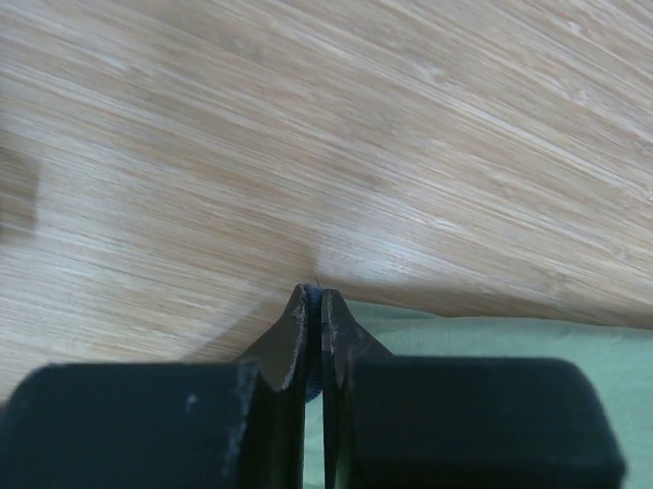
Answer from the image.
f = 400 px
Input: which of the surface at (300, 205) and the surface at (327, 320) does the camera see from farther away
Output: surface at (300, 205)
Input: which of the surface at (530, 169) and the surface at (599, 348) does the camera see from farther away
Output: surface at (599, 348)
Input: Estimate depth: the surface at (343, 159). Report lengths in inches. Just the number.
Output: 6.0
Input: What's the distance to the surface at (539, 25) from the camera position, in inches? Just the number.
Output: 5.9
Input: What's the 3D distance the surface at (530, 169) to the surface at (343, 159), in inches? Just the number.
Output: 3.2
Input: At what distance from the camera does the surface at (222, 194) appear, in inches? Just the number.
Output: 5.9
